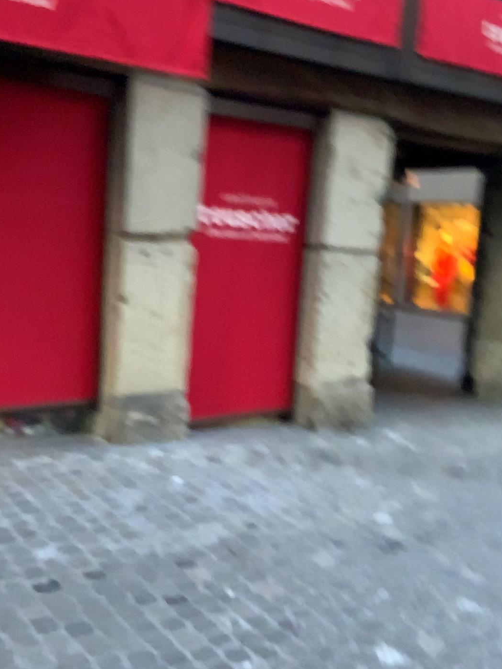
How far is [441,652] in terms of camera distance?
8.95 feet

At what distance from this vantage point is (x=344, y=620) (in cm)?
285

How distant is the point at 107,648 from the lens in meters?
2.45

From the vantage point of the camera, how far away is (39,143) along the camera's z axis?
4.29 metres

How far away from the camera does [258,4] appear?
15.2ft

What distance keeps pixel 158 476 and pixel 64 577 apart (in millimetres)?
1277

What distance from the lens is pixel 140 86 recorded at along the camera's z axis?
4415 millimetres

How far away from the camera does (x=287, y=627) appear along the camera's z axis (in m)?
2.74

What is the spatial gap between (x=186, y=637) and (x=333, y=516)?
149cm

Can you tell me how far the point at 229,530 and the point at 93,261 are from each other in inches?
74.0

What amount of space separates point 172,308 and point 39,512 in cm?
178

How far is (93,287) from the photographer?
4583 mm

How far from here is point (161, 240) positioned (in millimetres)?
4691

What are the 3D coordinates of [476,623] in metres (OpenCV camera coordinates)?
(0.85, 1.09, 2.98)

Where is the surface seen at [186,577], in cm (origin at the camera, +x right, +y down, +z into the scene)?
(-25, 94, 301)

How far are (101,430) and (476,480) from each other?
2.35 metres

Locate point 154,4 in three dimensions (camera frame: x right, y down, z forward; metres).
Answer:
(-0.45, -1.56, 3.55)
